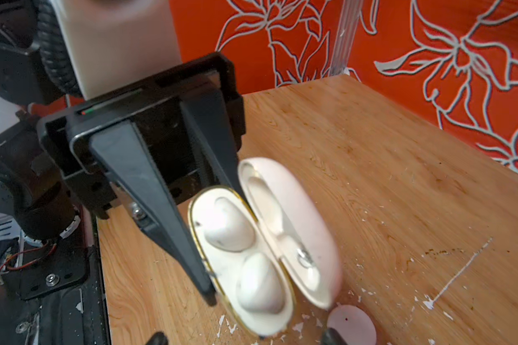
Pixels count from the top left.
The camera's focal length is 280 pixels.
Using top-left origin pixel coordinates, which of the lid located at column 300, row 236 or the small pale round disc located at column 352, row 327 has the minimum vertical coordinate?
Answer:
the lid
When painting this scene from back to front, would the lid located at column 300, row 236 be painted after the small pale round disc located at column 352, row 327?
Answer:
yes
If the camera turned away from the small pale round disc located at column 352, row 327 by mistake, from which edge of the view would the small pale round disc located at column 352, row 327 leave, left or right?
Answer:
right
Suppose one were moved onto the camera's line of sight to the other, both keeping their distances. Which of the small pale round disc located at column 352, row 327 or the lid located at column 300, row 236 would do the blocking?
Answer:
the lid
